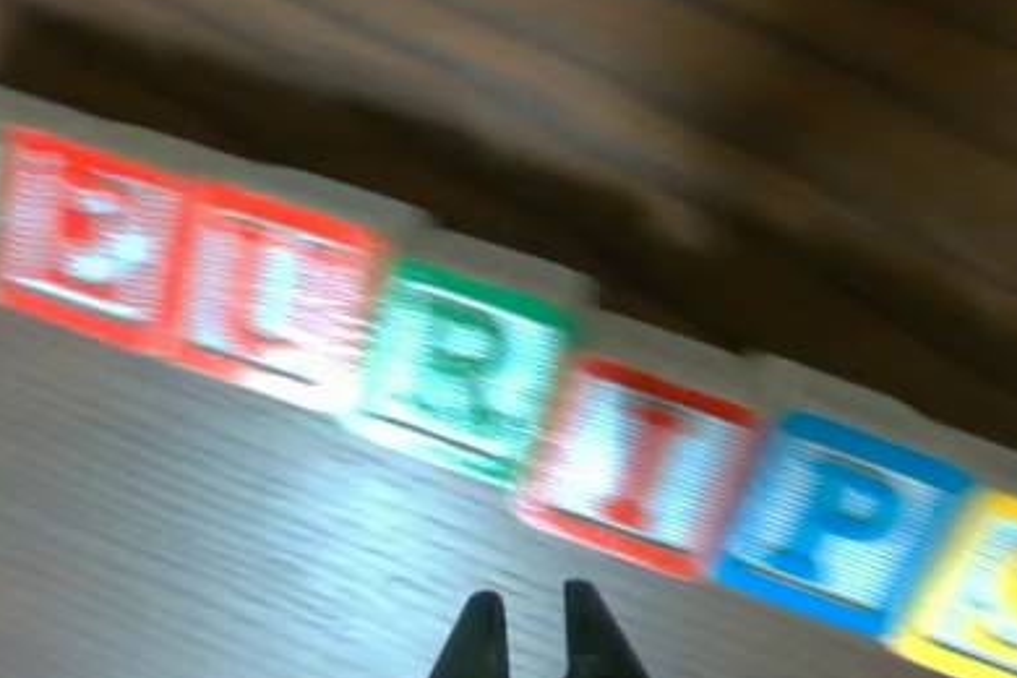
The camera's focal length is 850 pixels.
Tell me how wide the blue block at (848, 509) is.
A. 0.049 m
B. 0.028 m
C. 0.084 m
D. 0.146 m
B
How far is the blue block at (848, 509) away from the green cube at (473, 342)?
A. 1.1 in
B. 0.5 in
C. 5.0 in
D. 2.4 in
D
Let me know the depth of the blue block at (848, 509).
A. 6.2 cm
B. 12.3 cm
B
